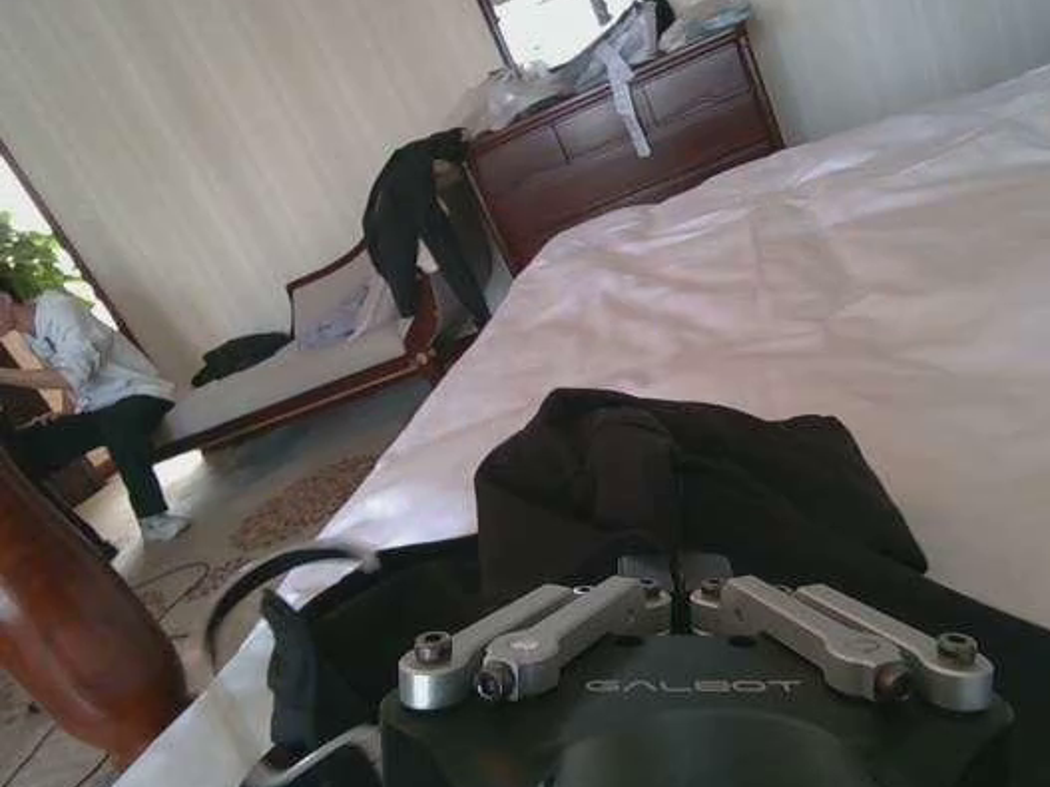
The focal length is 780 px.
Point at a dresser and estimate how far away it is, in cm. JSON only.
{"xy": [560, 168], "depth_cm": 296.7}
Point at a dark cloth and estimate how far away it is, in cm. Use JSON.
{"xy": [232, 357], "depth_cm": 374.7}
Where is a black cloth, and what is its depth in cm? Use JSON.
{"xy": [405, 214], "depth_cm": 273.4}
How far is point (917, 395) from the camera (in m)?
0.482
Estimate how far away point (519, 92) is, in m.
2.923
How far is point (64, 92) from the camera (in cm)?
354.1
